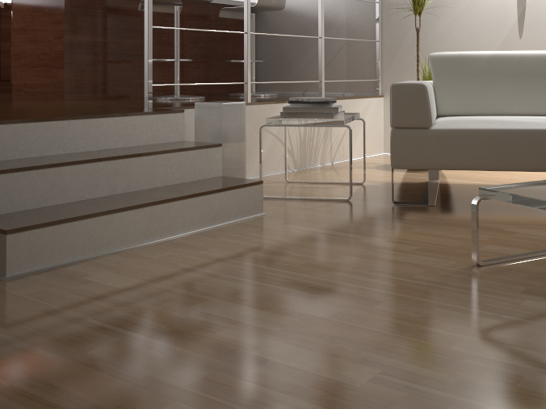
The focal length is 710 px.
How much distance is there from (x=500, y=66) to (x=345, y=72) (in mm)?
2041

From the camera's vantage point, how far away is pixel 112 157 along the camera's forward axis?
2.86m

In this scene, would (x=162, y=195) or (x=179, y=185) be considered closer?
(x=162, y=195)

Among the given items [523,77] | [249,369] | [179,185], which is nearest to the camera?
[249,369]

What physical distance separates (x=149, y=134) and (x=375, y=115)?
2406 millimetres

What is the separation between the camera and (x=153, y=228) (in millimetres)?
2734

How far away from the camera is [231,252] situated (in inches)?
101

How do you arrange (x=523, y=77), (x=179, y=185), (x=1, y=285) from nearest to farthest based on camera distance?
(x=1, y=285), (x=179, y=185), (x=523, y=77)

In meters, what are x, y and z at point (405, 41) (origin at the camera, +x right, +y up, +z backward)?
(0.99, 1.20, -5.15)

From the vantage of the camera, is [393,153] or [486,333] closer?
[486,333]

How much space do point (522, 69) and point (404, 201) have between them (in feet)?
3.15

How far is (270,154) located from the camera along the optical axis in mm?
4384

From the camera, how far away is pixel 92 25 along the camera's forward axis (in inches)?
188

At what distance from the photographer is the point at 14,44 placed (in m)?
4.99

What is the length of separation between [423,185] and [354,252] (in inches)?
60.2

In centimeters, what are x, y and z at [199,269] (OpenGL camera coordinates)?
(-23, -20, -238)

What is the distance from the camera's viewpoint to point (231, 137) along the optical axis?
11.9 ft

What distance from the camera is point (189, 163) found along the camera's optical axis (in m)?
3.18

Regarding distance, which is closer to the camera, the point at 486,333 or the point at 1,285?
the point at 486,333

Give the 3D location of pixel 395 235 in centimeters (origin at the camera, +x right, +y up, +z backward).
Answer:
(47, -12, -277)

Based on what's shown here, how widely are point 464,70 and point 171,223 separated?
181 centimetres

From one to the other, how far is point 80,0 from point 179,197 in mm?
2458

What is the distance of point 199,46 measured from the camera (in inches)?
219
